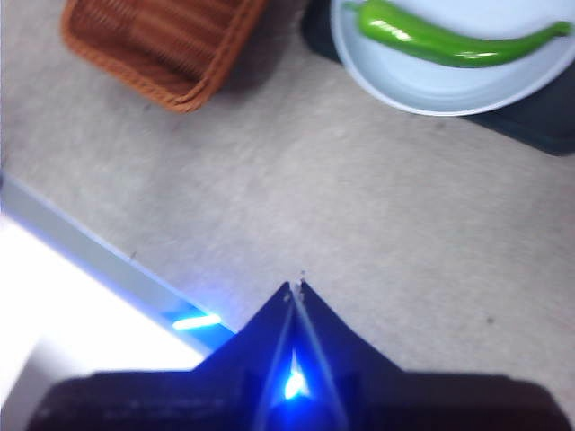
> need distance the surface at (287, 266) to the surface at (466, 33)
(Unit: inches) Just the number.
10.1
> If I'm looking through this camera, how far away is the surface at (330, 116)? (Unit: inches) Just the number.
14.9
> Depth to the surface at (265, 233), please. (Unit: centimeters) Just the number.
39.0
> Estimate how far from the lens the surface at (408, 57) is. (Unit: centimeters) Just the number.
35.5
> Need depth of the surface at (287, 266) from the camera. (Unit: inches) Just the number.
15.0
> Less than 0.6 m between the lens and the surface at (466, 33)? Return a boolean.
True
